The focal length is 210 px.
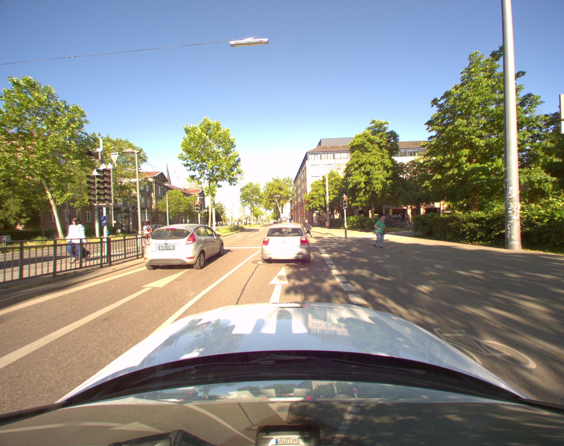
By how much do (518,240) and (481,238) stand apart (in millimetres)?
2145

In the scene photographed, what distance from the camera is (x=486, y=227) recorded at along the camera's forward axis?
10.0 metres

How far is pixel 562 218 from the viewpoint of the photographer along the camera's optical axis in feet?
25.2

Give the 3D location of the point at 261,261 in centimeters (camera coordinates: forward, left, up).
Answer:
(803, 92, -149)

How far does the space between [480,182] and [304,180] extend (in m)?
57.5

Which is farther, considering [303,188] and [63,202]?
[303,188]

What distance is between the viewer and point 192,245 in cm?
642

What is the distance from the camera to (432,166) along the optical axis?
12859 mm

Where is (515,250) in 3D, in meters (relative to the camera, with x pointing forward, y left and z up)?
(7.88, -8.55, -1.07)

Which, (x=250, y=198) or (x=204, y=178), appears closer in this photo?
(x=204, y=178)

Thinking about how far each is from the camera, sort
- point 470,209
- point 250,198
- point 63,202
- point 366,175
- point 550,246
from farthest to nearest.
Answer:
1. point 250,198
2. point 366,175
3. point 63,202
4. point 470,209
5. point 550,246

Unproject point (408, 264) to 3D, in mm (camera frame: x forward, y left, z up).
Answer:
(6779, -3921, -1340)

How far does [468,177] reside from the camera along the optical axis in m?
11.6

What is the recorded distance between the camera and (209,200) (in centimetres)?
2155

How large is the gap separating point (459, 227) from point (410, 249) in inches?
160

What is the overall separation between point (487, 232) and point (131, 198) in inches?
1867

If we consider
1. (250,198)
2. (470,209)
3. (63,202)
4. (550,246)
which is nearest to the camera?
(550,246)

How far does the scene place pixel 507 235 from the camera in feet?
27.5

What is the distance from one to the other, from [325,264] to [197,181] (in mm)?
18488

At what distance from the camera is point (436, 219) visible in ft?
41.7

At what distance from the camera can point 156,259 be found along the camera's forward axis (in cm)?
619

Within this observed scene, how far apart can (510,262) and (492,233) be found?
14.5 ft
